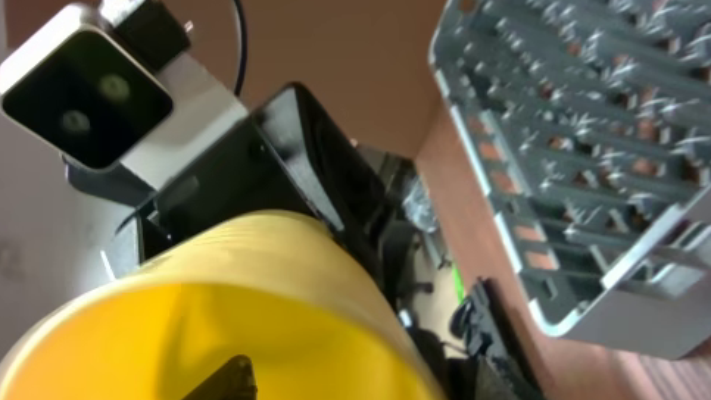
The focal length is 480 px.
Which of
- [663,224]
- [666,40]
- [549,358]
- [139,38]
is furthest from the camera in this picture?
[549,358]

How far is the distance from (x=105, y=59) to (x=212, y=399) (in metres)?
0.136

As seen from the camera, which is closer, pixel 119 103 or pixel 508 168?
pixel 119 103

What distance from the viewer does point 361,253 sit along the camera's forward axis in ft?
0.448

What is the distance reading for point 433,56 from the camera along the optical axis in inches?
25.80

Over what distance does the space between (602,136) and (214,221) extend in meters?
0.337

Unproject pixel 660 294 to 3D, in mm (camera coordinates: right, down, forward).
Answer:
(193, 60, 296)

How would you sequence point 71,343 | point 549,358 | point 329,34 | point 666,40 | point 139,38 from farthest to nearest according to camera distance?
point 329,34, point 549,358, point 666,40, point 139,38, point 71,343

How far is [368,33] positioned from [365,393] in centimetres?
77.4

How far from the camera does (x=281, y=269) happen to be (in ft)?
0.281

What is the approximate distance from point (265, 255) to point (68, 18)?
135 millimetres

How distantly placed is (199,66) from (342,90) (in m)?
0.682

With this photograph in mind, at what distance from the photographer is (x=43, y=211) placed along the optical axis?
9.013 ft

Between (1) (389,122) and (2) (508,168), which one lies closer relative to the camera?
(2) (508,168)

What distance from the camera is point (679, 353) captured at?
33.5cm

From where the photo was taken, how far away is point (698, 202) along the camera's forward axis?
0.242 meters

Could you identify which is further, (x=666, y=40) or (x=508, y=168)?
(x=508, y=168)

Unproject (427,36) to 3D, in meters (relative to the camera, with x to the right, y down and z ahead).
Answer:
(0.125, -0.283, 0.823)

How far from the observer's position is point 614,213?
1.319ft

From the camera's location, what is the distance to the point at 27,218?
276.5 cm

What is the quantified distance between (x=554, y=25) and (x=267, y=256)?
528mm

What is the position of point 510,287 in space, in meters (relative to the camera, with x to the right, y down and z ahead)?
(0.183, 0.104, 0.561)

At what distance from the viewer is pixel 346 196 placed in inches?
6.93
